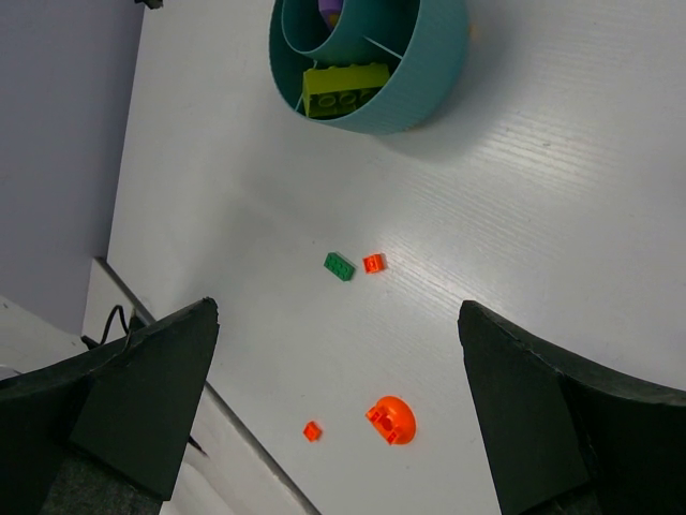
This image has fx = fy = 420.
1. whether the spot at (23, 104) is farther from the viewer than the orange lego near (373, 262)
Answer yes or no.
Yes
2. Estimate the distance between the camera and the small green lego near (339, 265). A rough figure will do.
43 centimeters
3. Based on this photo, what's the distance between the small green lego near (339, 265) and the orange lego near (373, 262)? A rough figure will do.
4 centimeters
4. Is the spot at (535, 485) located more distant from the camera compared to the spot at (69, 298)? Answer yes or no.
No
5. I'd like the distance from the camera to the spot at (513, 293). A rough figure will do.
33 centimeters
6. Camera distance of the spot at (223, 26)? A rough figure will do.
54 centimeters
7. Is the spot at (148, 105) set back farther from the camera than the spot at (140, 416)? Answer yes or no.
Yes
